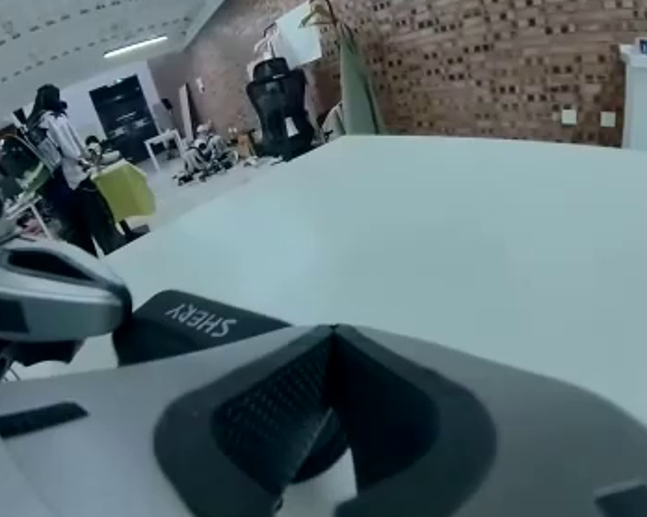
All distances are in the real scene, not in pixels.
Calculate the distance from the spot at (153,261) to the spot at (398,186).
about 35.2 cm
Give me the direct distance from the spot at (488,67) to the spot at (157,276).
about 209.8 cm
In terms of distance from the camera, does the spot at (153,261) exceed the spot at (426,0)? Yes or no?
no
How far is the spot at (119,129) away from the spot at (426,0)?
about 621.7 cm
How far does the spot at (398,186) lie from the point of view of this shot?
about 33.7 cm
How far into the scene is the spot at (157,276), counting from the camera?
about 34.0 cm
